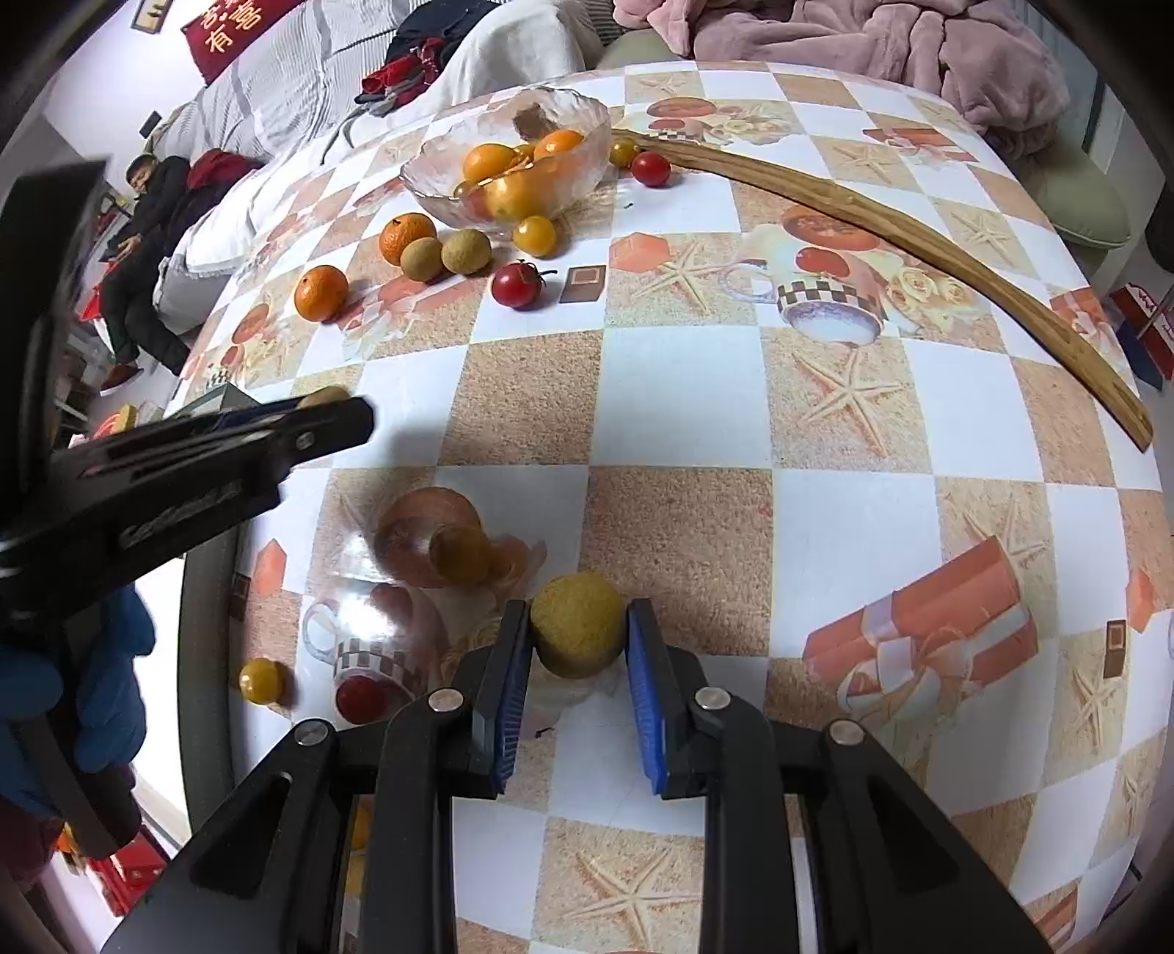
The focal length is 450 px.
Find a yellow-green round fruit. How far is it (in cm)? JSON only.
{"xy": [579, 635], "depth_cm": 10.4}
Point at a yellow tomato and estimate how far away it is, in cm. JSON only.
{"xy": [260, 679], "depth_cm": 16.0}
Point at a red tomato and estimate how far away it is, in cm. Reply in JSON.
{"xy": [361, 698], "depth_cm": 14.4}
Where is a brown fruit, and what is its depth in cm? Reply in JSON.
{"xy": [460, 554], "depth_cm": 14.9}
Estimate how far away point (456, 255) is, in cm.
20.3
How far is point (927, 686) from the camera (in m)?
0.108
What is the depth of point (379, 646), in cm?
16.5
